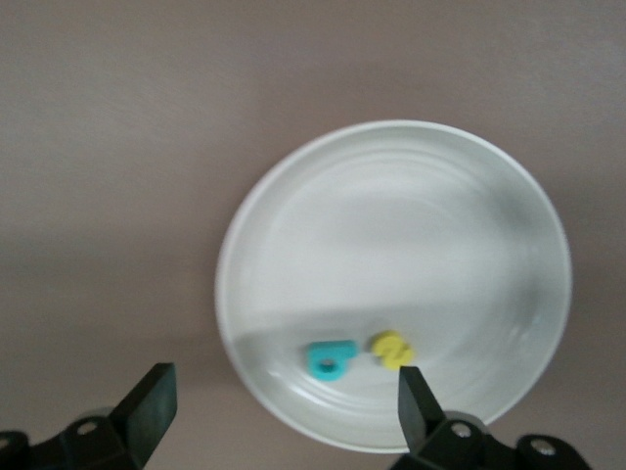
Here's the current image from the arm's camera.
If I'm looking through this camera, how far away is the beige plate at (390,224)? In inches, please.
8.9
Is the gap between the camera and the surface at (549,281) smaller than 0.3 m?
yes
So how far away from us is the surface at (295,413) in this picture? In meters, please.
0.235
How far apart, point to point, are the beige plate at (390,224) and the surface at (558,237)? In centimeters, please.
9.2
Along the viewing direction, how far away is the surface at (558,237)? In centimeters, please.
20.8
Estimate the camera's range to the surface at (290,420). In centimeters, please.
22.9
